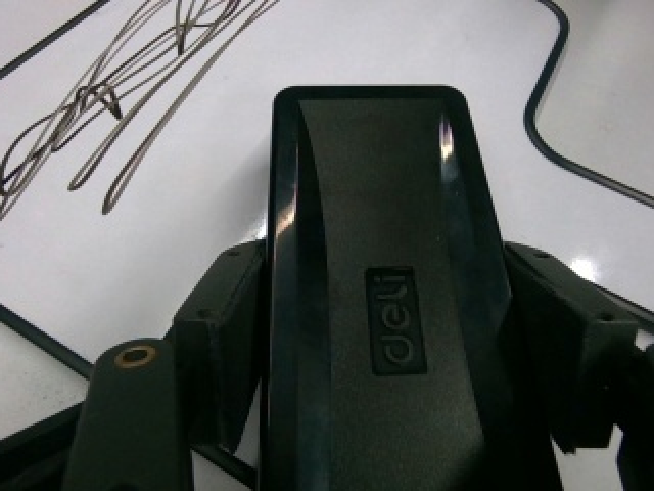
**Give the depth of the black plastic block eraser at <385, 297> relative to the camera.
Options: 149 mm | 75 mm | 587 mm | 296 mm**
75 mm

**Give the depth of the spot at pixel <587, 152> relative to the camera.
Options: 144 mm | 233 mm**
144 mm

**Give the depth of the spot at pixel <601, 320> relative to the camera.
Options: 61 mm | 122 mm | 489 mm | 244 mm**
61 mm

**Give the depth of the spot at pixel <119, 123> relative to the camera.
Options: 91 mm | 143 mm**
143 mm

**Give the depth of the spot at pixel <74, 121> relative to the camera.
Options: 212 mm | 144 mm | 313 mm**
144 mm

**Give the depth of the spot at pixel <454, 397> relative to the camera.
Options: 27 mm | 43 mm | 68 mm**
68 mm

